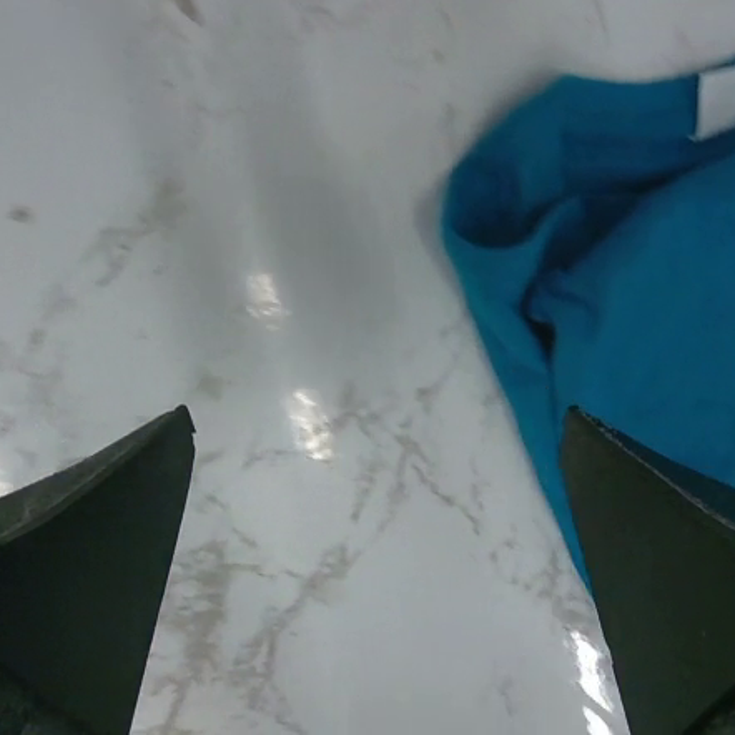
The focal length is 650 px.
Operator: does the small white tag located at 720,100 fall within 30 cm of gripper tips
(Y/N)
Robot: Y
